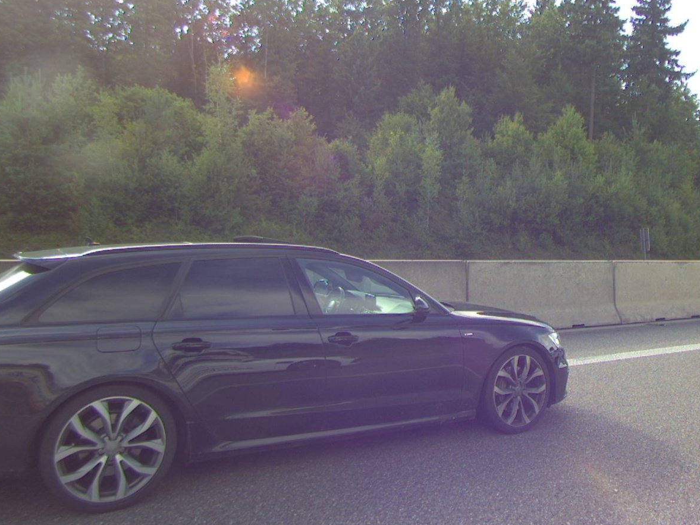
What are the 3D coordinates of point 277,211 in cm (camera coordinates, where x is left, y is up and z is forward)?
(389, 271, 3238)

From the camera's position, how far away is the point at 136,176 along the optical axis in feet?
93.5

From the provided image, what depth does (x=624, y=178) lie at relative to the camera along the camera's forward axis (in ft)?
135

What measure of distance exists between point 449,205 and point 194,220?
1674cm

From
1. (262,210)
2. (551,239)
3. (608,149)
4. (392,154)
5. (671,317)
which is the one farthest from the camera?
(608,149)

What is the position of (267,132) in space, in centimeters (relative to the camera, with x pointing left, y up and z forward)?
(457, 710, 3349)

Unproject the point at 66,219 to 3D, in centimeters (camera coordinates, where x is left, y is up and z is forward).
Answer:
(1226, 184, 2682)

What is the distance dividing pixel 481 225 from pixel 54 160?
22389mm

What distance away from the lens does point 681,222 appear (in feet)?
151

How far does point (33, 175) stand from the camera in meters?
25.8

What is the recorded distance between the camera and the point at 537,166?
139ft

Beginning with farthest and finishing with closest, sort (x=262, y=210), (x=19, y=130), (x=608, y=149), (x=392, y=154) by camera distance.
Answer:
(x=608, y=149) > (x=392, y=154) > (x=262, y=210) > (x=19, y=130)

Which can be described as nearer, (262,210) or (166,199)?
(166,199)

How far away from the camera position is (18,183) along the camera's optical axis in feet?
83.9

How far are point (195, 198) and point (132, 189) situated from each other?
2796 millimetres

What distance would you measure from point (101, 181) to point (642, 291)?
24.3m

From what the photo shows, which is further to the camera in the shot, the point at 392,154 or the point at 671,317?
the point at 392,154

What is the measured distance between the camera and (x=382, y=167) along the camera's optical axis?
34.3 metres

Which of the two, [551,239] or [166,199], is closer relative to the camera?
[166,199]

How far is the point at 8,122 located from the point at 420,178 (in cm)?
2093

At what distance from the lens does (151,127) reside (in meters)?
30.8

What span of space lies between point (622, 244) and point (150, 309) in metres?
43.4

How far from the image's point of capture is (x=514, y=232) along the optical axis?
124 ft
